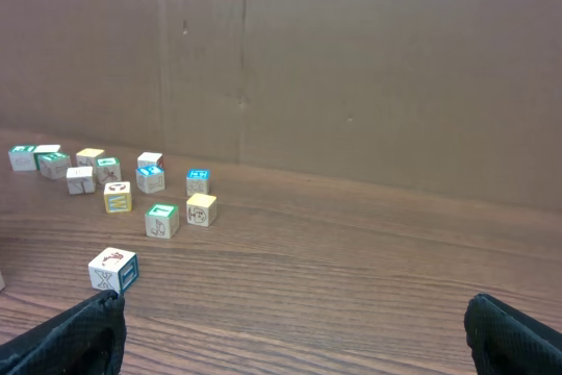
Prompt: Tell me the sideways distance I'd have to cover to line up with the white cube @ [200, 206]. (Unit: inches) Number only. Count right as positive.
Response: -5.4

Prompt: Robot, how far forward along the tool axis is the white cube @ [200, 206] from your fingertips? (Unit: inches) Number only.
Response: 12.3

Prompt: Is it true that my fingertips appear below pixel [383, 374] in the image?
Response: no

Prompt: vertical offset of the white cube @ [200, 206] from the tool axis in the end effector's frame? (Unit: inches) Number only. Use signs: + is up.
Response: -5.2

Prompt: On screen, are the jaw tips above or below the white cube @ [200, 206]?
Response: below

